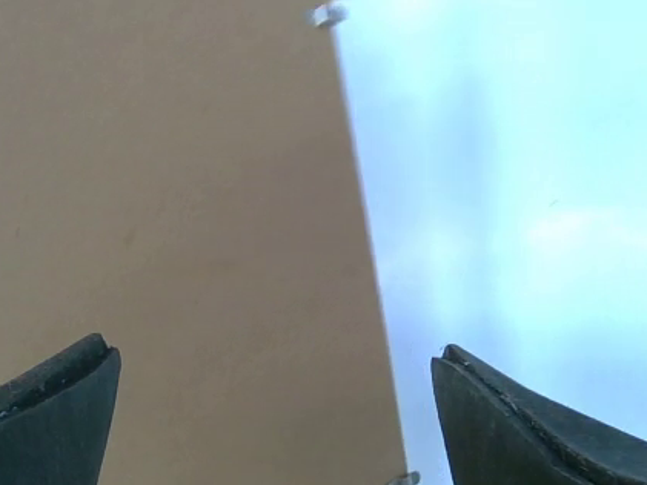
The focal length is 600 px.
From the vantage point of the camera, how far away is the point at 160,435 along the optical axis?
0.798 ft

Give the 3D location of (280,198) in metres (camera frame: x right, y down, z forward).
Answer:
(-0.020, -0.019, 0.272)

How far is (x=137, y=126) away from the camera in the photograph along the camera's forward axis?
0.247m

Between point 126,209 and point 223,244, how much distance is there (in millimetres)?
43

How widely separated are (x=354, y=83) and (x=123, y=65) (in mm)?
227

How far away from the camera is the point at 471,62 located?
1.278 feet

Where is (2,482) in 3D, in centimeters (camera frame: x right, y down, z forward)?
(-5.2, 3.9, 9.1)

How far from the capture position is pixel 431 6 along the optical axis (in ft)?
1.336

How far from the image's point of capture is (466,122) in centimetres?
39.0

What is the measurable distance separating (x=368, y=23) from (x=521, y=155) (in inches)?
5.96

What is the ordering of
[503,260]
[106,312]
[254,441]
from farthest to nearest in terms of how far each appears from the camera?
[503,260]
[254,441]
[106,312]

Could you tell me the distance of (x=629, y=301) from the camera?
1.075 ft

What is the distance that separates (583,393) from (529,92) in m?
0.177

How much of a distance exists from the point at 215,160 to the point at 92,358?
13.8 centimetres

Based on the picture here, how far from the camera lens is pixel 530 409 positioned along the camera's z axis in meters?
0.099

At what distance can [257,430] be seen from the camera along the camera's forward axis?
262 millimetres

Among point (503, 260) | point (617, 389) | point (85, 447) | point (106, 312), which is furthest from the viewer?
point (503, 260)

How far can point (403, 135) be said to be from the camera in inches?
16.44

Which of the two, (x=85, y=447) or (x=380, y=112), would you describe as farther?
(x=380, y=112)

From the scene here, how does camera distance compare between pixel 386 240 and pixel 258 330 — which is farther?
pixel 386 240

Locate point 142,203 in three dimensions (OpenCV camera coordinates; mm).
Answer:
(-75, -16, 247)

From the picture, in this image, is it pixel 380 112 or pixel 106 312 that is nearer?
pixel 106 312

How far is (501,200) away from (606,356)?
0.108m
